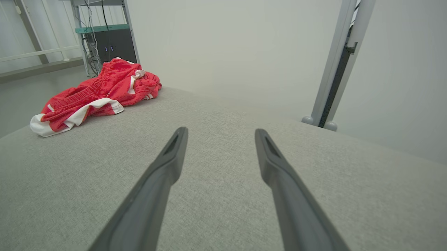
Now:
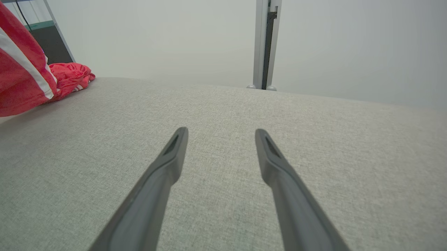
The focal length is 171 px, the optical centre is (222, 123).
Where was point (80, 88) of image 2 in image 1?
[150, 97]
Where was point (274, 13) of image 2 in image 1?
[352, 48]
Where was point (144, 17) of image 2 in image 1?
[213, 35]
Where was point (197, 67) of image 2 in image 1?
[253, 89]
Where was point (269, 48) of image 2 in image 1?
[338, 83]
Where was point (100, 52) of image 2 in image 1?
[164, 60]
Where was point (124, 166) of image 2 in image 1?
[201, 204]
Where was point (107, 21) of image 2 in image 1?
[177, 34]
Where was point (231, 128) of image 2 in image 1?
[315, 181]
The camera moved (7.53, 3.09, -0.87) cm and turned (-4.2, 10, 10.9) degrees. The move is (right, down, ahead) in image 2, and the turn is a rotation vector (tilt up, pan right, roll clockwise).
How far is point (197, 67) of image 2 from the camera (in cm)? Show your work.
Match in image 1: (253, 89)
Lens distortion: small
Corrected for the turn = (253, 89) rotated by (4.2, -10, -10.9) degrees = (215, 74)
Shift in x = 215 - 197 = 18 px
Pixels from centre = 215 - 222 = -7 px
Depth = (focal length * move right - pixels from centre * move ahead) / shift = (171 * 7.53 - (-7) * (-0.87)) / 18 = (1287.63 - 6.09) / 18 = 1281.54 / 18 = 71.2 cm
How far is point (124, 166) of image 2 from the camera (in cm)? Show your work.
Match in image 1: (201, 204)
Lens distortion: small
Corrected for the turn = (201, 204) rotated by (4.2, -10, -10.9) degrees = (186, 197)
Shift in x = 186 - 124 = 62 px
Pixels from centre = 186 - 222 = -36 px
Depth = (focal length * move right - pixels from centre * move ahead) / shift = (171 * 7.53 - (-36) * (-0.87)) / 62 = (1287.63 - 31.32) / 62 = 1256.31 / 62 = 20.3 cm
